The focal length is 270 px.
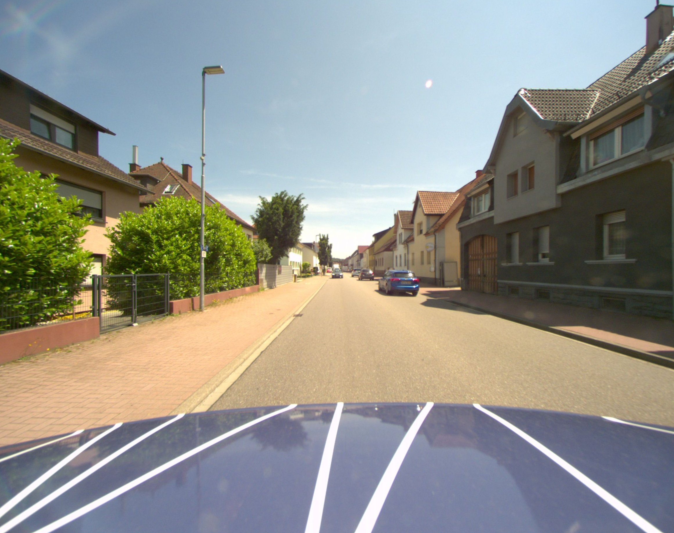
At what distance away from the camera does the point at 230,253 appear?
1182cm

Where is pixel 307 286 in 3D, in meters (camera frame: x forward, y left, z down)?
(22.94, 2.56, 1.72)

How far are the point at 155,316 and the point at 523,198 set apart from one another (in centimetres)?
1500

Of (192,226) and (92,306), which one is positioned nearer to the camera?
(92,306)

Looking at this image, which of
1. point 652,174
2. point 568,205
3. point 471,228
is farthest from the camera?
point 471,228

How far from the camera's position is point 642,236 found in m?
7.31

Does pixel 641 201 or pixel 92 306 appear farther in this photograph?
pixel 641 201

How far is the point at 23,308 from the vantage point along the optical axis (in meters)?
4.35

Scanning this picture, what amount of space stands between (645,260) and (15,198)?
13981mm

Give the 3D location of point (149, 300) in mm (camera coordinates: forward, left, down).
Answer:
(8071, 5657, 1025)

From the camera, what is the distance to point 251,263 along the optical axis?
15.1 m

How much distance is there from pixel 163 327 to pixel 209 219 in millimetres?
4843

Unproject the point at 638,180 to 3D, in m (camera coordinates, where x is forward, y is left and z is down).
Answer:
(7.44, -8.55, -2.43)

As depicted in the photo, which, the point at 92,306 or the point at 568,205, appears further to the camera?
the point at 568,205

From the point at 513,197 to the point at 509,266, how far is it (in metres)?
3.31

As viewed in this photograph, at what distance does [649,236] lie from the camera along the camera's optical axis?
281 inches

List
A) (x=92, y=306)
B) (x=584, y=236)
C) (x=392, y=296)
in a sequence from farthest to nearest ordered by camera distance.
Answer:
(x=392, y=296) → (x=584, y=236) → (x=92, y=306)

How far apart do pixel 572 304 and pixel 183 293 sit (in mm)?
13635

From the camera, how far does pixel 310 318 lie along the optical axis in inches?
352

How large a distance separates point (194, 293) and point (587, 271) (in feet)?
44.8

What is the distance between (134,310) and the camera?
7971 mm

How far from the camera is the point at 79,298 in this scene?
5441 millimetres

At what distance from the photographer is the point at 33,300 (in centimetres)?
459
